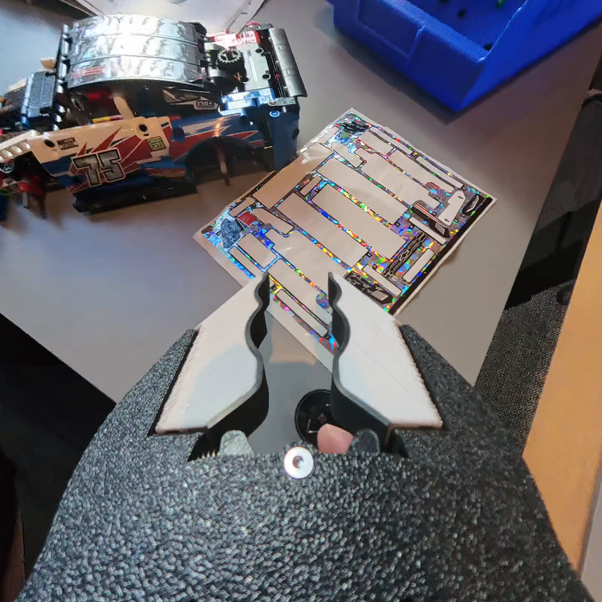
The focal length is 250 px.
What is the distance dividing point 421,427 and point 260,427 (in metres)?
0.124

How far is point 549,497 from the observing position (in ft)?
0.304

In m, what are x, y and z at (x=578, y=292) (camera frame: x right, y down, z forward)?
(0.143, -0.005, 0.130)

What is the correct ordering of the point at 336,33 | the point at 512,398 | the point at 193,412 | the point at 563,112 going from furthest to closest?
the point at 512,398 → the point at 336,33 → the point at 563,112 → the point at 193,412

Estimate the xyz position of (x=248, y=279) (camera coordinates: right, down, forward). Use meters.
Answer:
(-0.040, -0.017, 0.194)

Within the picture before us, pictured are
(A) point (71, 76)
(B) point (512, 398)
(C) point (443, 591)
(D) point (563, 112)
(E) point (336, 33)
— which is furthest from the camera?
(B) point (512, 398)

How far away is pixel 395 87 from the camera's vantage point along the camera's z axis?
0.851 ft

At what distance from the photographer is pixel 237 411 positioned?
66 mm

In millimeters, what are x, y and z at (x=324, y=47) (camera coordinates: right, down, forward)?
(27, -283, 282)

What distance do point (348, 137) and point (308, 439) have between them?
0.843ft

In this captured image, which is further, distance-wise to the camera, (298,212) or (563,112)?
(563,112)

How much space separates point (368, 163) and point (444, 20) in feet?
0.757

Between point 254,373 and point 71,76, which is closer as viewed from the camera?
point 254,373

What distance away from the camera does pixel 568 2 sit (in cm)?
20.1

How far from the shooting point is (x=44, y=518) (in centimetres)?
21.7

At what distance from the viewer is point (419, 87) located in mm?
258

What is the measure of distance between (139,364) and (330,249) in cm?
16.2

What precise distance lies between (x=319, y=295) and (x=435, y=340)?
0.087 meters

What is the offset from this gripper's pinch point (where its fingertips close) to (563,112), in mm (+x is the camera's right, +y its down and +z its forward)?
(254, -168, 92)

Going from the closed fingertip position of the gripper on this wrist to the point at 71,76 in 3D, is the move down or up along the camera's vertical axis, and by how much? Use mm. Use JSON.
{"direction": "up", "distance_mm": 131}

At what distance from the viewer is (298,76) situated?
0.641 ft

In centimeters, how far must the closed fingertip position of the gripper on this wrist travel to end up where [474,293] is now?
13.5

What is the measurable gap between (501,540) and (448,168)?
0.857 ft

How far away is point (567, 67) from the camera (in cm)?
26.4

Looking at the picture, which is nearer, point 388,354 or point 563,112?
point 388,354

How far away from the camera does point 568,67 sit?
0.265 m

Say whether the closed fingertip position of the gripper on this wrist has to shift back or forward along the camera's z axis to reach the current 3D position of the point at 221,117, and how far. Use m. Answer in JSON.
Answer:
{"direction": "forward", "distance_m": 0.030}
